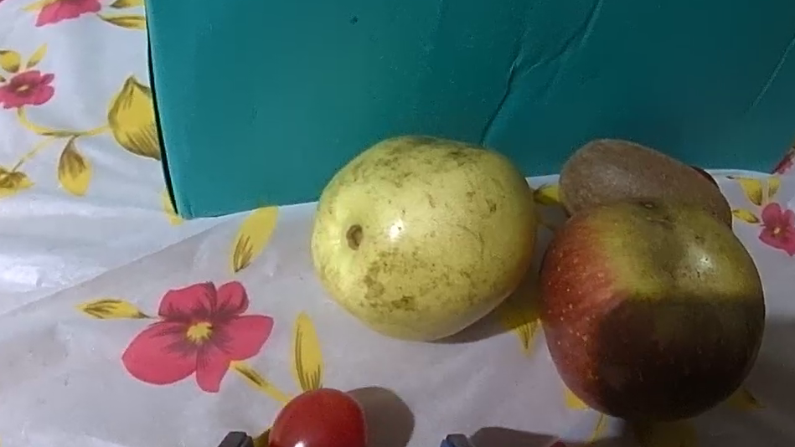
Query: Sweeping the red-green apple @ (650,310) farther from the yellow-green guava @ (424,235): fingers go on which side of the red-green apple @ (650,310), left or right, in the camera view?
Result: left
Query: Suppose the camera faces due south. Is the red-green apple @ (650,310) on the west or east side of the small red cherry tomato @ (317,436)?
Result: west
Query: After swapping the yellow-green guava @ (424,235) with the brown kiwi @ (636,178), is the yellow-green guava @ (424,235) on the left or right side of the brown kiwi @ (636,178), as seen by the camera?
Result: right
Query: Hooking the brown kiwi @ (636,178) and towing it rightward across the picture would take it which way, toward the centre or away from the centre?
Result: away from the centre
